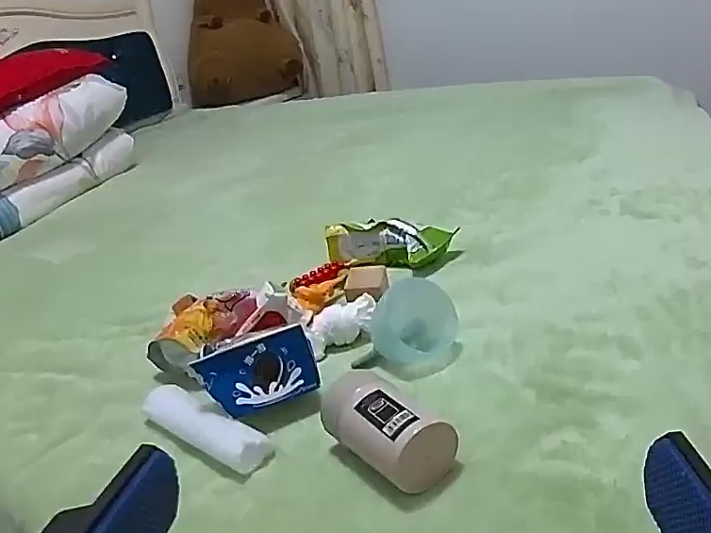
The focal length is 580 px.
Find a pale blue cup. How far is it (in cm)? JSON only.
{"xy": [418, 326], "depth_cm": 43.4}
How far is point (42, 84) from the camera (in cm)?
122.0
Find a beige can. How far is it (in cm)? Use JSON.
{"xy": [392, 430], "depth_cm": 30.5}
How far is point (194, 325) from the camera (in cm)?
45.4
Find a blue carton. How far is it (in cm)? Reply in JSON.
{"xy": [260, 374], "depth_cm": 38.4}
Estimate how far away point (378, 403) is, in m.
0.325
